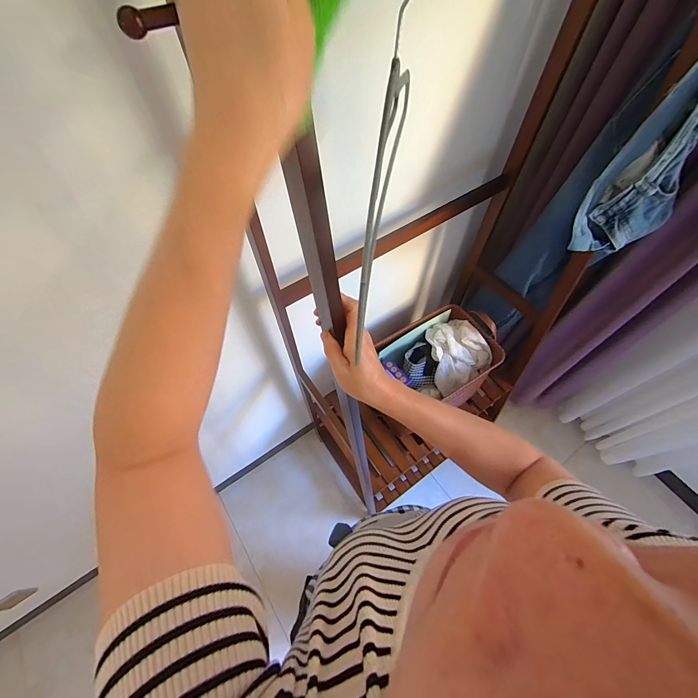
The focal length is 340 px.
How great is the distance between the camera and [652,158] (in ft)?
1.898

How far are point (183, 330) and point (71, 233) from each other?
384mm

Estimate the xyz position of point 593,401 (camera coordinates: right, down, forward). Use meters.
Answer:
(1.046, 0.223, 1.433)

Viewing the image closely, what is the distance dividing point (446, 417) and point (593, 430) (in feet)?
4.752

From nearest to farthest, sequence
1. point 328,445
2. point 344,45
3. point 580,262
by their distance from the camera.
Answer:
point 344,45 < point 580,262 < point 328,445

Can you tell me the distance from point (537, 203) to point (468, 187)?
0.276m

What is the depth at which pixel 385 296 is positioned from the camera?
116.1 cm

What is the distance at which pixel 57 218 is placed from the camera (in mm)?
432

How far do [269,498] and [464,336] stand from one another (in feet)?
3.308

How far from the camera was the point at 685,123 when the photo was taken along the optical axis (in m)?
0.549

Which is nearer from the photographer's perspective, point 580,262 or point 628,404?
point 580,262

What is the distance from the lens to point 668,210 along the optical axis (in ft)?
2.345

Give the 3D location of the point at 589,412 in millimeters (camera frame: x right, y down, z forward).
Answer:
(1046, 275, 1458)

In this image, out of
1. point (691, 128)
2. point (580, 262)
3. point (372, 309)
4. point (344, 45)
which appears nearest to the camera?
point (344, 45)

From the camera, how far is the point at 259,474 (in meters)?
1.410

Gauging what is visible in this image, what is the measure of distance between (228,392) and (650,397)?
1.577 meters

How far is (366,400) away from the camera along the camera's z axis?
0.409m

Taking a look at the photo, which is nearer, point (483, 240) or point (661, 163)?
point (661, 163)

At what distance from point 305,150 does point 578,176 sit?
0.740m

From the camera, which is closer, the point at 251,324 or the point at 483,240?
the point at 251,324

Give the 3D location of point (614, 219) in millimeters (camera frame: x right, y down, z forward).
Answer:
(514, -251, 650)

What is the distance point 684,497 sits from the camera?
53.22 inches

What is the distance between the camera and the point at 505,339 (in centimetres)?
120.8
